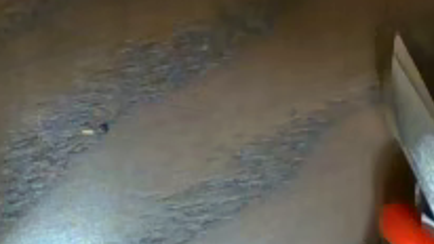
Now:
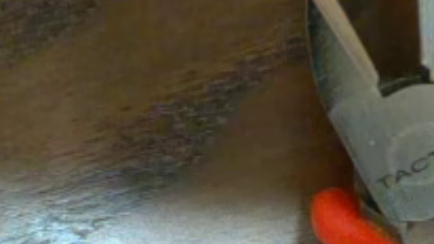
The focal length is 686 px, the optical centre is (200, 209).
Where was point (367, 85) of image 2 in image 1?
[433, 125]
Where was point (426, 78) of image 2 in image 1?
out of view
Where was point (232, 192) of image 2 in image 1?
[316, 203]
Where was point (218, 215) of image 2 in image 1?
[303, 221]
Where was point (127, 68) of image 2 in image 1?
[244, 105]
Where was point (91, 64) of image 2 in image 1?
[216, 101]
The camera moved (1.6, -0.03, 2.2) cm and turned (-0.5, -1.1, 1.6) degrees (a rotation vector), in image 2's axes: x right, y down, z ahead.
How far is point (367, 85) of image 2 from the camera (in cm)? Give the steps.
In image 1: (433, 125)
Lens distortion: small
Corrected for the turn = (433, 125) rotated by (0.5, 1.1, -1.6) degrees = (446, 112)
Shift in x = 446 - 367 = 79 px
Pixels from centre = 446 - 200 = 246 px
Depth = (focal length × move right - pixels from centre × move ahead) / shift = (686 × 1.6 - 246 × 2.2) / 79 = (1097.6 - 541.2) / 79 = 556.4 / 79 = 7.0 cm
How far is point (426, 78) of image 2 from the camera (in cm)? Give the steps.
In image 1: out of view, so can't triangulate
Estimated depth ≈ 6.9 cm
